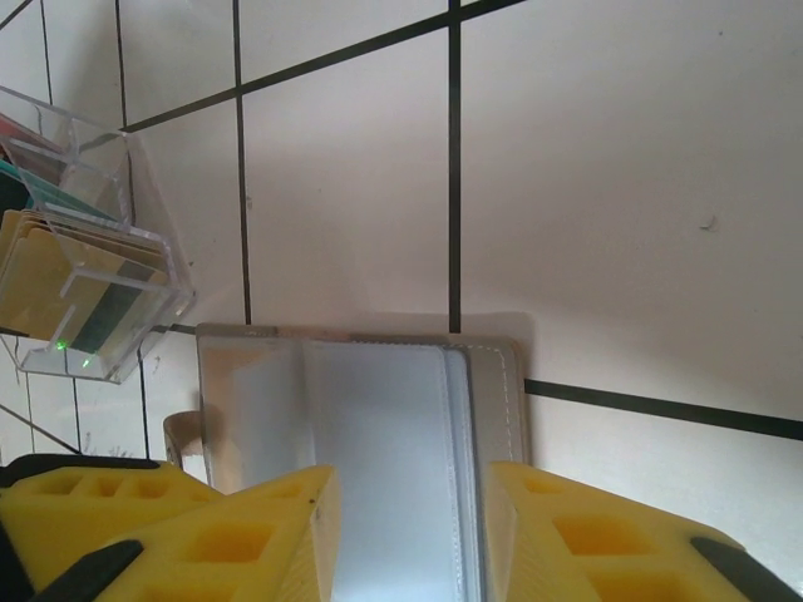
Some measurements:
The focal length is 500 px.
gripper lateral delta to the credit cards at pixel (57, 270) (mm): 151 to the left
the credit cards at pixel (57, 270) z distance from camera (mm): 212
